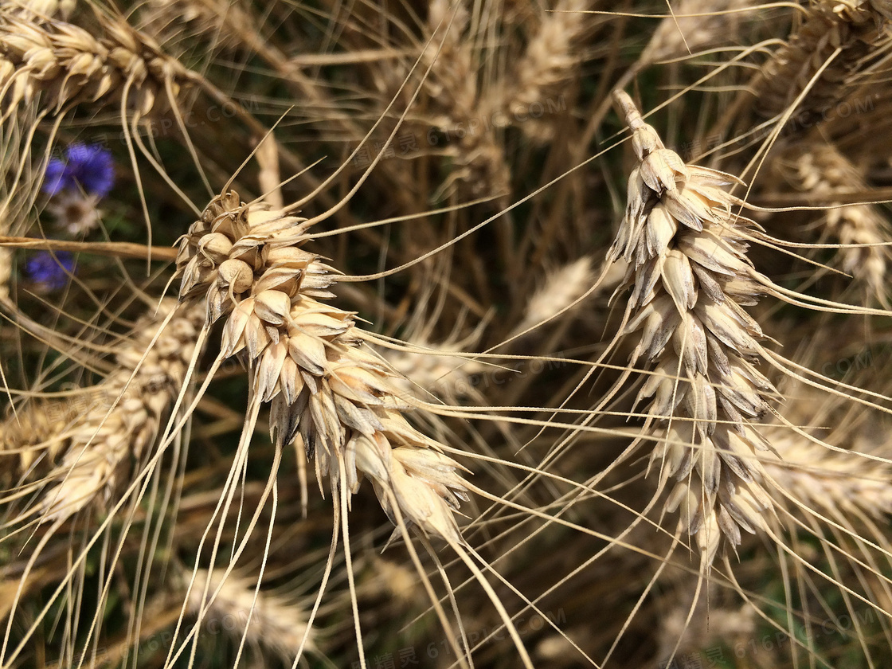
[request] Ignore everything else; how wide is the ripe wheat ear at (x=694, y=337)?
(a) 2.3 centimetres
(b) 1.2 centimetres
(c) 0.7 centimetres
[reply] (a) 2.3 centimetres
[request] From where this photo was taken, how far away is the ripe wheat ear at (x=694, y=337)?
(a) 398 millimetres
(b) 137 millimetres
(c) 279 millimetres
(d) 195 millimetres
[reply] (b) 137 millimetres
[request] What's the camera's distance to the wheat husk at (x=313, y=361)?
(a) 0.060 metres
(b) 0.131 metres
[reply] (b) 0.131 metres
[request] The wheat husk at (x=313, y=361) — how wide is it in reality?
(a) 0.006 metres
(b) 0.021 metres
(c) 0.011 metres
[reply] (b) 0.021 metres
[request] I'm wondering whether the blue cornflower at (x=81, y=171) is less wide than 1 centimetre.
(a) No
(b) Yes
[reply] (a) No
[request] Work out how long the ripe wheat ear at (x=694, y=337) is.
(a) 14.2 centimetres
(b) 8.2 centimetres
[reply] (b) 8.2 centimetres
